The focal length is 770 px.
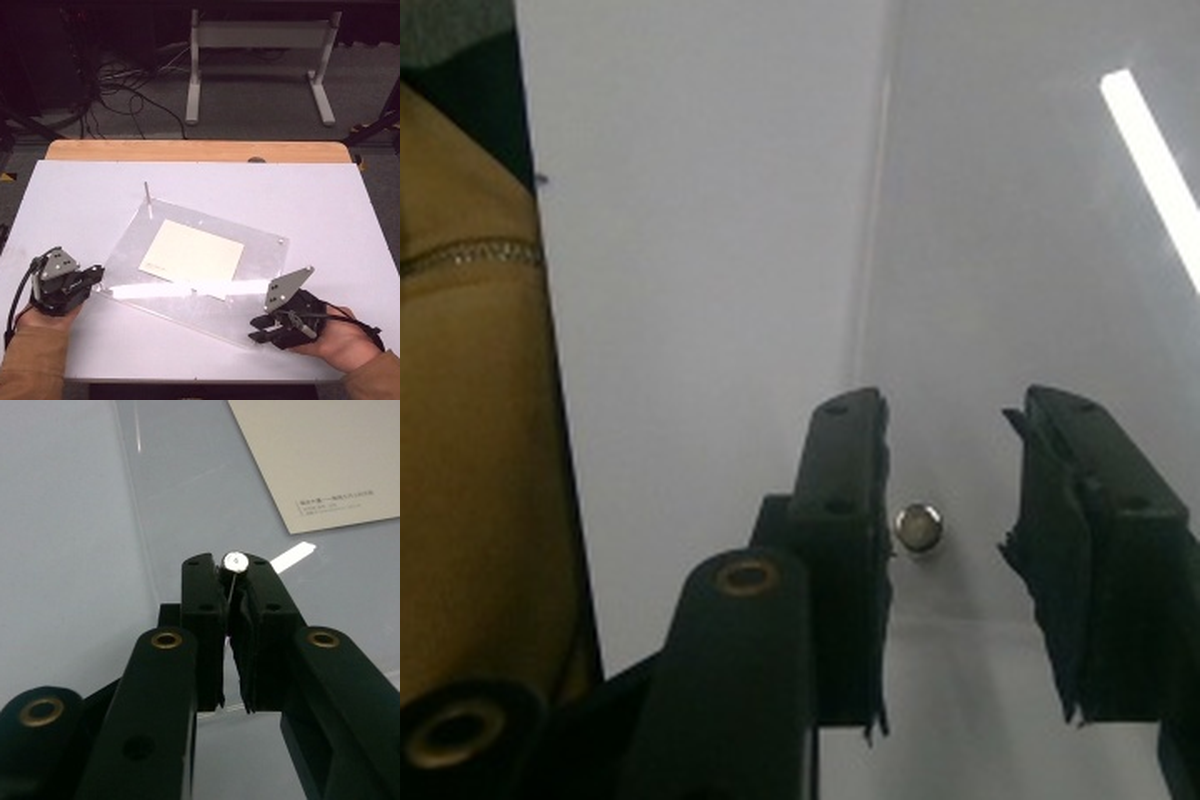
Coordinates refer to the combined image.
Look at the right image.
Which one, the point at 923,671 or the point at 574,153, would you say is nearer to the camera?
the point at 923,671

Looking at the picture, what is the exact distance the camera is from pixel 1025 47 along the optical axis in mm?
162

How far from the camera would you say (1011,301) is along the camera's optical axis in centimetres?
14.5

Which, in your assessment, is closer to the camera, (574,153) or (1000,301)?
(1000,301)

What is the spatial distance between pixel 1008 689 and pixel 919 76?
126mm

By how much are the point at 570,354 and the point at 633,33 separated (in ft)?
0.263

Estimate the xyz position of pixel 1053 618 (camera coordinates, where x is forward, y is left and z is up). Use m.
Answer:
(0.082, -0.028, -0.024)

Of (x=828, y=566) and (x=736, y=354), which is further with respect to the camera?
(x=736, y=354)

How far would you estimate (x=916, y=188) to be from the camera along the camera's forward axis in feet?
0.513

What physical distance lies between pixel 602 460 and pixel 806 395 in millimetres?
41

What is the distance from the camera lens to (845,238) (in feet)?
0.512

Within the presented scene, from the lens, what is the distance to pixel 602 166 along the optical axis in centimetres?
17.4

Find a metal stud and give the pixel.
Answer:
(919, 526)

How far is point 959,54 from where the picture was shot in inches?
6.47

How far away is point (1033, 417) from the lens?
95 millimetres

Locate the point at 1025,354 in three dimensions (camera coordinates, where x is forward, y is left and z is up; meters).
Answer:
(0.141, -0.043, 0.009)

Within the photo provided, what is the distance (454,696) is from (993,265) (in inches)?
4.65

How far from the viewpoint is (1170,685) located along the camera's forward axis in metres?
0.070
